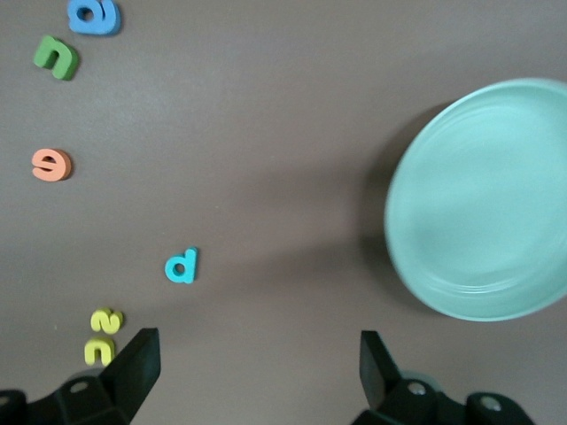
To center the gripper on the blue plate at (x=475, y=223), go left or right?
right
Up-down offset from the TCP line to the blue plate, per the wrist camera?
Shift 3.6 centimeters up to line up.
What's the approach-axis offset to the blue plate from the fingertips?
Estimated 13.7 centimeters.
